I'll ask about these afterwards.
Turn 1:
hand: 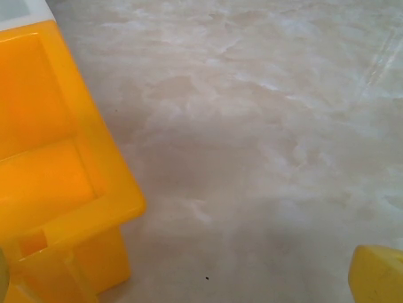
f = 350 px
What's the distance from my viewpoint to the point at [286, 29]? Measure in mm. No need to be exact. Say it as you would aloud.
Three hundred twenty-two millimetres.
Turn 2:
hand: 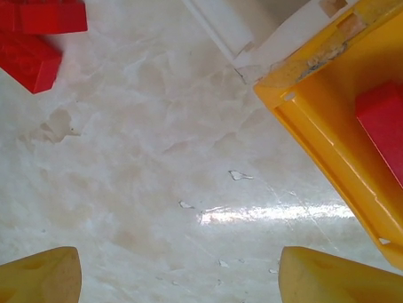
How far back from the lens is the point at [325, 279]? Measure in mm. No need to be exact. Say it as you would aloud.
Seventy-four millimetres.
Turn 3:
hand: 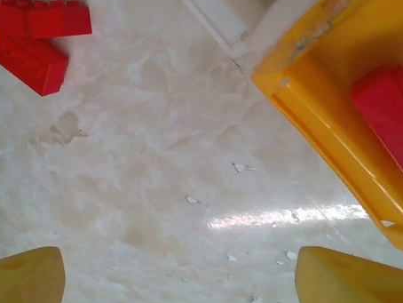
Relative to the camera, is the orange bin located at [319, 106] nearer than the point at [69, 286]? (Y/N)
Y.
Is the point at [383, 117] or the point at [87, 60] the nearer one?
The point at [383, 117].
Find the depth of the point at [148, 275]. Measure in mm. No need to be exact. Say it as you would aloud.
Three hundred twenty-seven millimetres.
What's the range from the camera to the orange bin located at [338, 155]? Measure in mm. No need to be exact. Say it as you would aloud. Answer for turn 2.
One hundred sixty-seven millimetres.
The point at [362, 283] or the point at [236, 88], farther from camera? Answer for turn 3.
The point at [236, 88].
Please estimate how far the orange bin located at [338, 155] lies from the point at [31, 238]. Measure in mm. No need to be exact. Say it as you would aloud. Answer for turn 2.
Three hundred thirty-five millimetres.
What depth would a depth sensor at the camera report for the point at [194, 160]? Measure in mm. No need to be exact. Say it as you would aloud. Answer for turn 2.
Two hundred fifty-one millimetres.
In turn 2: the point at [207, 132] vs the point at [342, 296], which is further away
The point at [207, 132].
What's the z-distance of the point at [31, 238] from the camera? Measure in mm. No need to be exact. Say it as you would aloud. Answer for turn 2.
Three hundred seventy-two millimetres.
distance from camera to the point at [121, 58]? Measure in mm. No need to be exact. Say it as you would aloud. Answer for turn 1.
Two hundred eighty-one millimetres.
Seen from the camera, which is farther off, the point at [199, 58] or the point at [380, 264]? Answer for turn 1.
The point at [199, 58].
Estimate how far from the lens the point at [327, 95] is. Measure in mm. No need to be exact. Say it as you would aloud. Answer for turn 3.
One hundred seventy-four millimetres.
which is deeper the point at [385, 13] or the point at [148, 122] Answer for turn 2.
The point at [148, 122].
